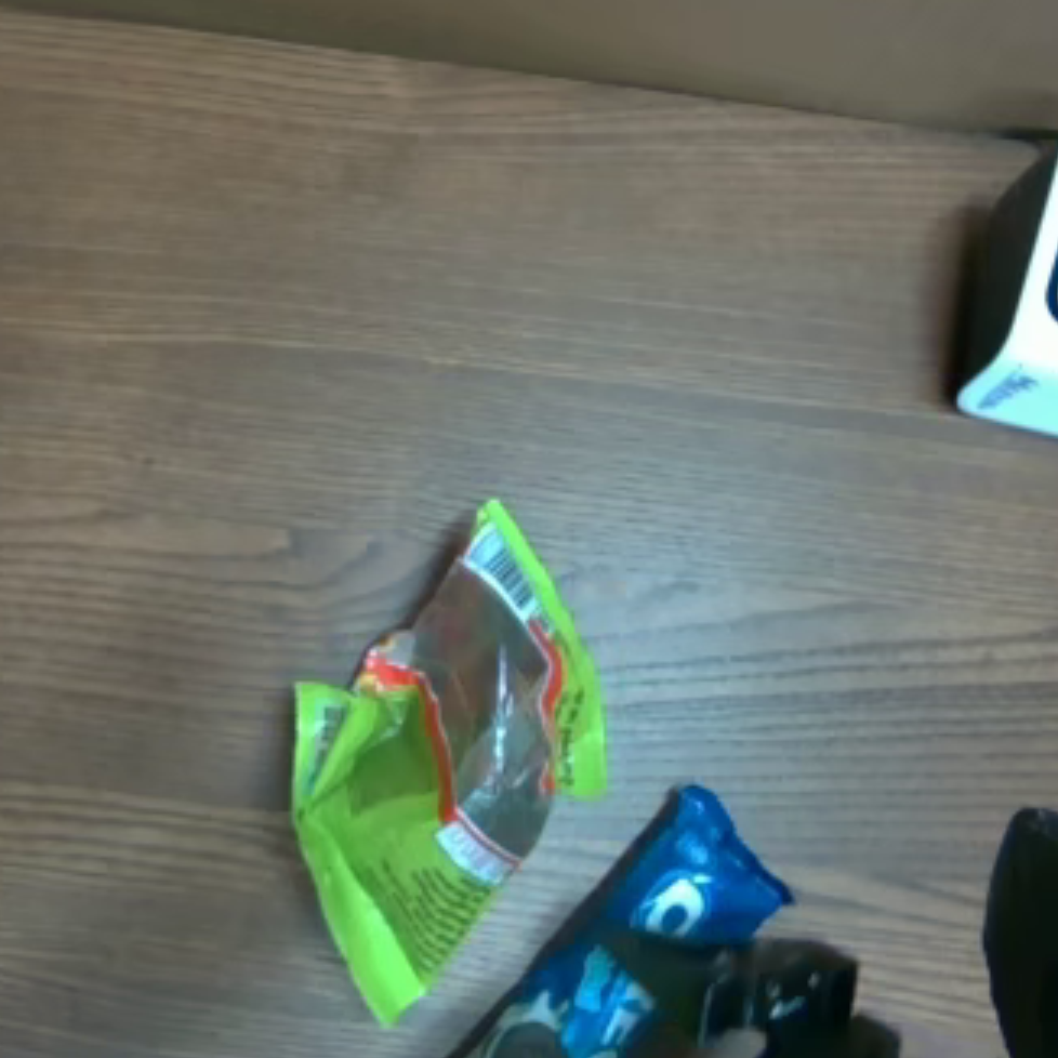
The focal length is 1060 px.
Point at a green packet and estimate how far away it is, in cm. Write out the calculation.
Position in the image: (442, 748)
Endpoints: (355, 675), (526, 852)
Size in pixels = sqrt((526 - 355)^2 + (852 - 675)^2) = 246 px
Physical size: about 10.3 cm
Depth = focal length * physical size / size in pixels = 1060 * 10.3 / 246 = 44.4 cm
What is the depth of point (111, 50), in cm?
54.0
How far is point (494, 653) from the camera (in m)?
0.412
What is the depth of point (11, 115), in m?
0.528
